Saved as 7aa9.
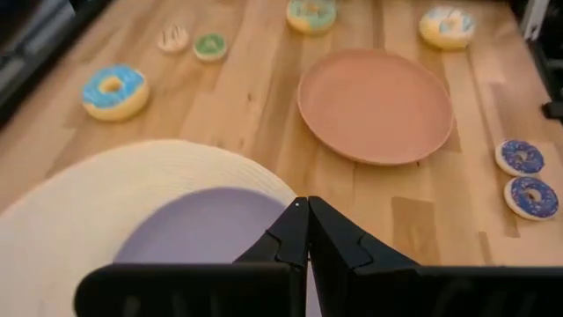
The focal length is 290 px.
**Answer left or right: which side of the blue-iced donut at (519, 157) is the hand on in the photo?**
left

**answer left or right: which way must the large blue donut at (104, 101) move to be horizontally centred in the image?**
right

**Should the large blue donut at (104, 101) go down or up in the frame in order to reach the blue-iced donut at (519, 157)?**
down

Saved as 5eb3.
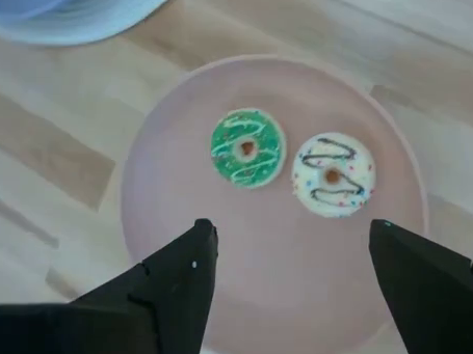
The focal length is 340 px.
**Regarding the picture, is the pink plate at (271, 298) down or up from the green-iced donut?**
down

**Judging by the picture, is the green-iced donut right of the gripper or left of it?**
left

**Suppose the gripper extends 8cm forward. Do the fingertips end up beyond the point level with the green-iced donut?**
no

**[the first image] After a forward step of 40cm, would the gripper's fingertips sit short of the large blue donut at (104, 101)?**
no

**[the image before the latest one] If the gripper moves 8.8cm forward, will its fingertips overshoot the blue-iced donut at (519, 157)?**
no

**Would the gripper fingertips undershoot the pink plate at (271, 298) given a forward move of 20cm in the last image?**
no

